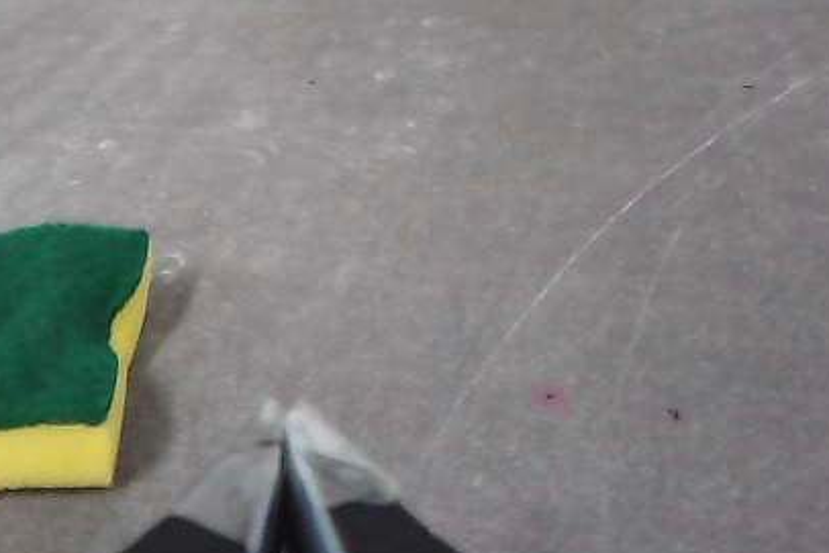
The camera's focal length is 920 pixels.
- Distance from the jaw tips to the sponge at pixel <21, 411> along the approach axis, in cm?
- 12 cm
- Does the sponge at pixel <21, 411> lie on the left-hand or right-hand side of the gripper?
- left
